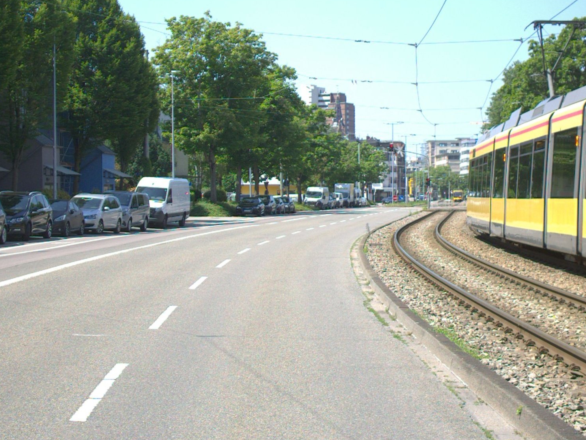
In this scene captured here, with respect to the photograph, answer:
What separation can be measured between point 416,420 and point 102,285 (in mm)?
12521

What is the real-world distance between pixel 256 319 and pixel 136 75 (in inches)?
2296

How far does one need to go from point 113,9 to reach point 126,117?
19.5 feet

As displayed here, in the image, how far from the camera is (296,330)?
14965 millimetres

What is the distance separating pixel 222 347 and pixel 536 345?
313cm

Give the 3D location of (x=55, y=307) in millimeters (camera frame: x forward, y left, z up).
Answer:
(17343, 3056, -1116)

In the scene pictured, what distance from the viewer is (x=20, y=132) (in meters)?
64.3

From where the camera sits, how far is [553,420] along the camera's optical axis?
8.49 meters

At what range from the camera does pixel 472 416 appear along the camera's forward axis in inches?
377

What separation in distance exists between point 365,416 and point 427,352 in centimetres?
400

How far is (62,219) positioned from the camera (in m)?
51.0

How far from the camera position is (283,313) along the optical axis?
17.2 meters

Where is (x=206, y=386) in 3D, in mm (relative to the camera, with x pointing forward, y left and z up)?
(10822, 689, -1322)

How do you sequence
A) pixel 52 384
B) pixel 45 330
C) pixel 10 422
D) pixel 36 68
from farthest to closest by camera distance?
pixel 36 68, pixel 45 330, pixel 52 384, pixel 10 422

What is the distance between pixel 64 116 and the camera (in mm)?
65562

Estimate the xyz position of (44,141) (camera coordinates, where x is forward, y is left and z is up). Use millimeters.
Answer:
(68609, 12643, 3935)

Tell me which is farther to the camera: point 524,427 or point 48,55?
point 48,55

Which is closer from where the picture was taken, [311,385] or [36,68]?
[311,385]

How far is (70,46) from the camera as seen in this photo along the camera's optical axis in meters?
66.1

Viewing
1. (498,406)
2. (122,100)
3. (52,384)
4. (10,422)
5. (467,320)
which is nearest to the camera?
(10,422)

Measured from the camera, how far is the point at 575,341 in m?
14.4

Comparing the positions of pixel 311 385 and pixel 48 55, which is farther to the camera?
pixel 48 55

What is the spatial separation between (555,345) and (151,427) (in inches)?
219
